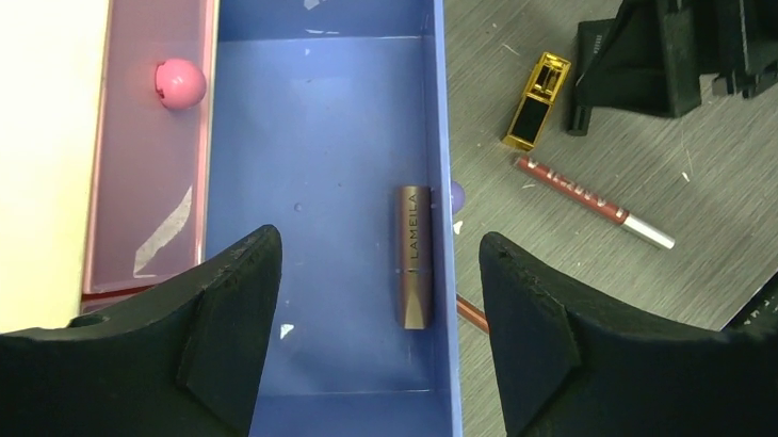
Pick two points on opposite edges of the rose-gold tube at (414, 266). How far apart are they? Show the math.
Physical size ≈ 7.8 cm
Opposite edges: (413, 186), (416, 328)
Size in the image = √((416 − 413)² + (328 − 186)²) = 142 px
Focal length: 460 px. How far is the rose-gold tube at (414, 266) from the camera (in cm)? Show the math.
Depth = focal length × physical size ÷ size in the image = 460 × 7.8 ÷ 142 = 25.3 cm
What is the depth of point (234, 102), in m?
0.288
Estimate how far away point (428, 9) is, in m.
0.238
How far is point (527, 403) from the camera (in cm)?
9.8
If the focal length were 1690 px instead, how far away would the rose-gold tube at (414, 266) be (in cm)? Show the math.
Depth = focal length × physical size ÷ size in the image = 1690 × 7.8 ÷ 142 = 92.8 cm
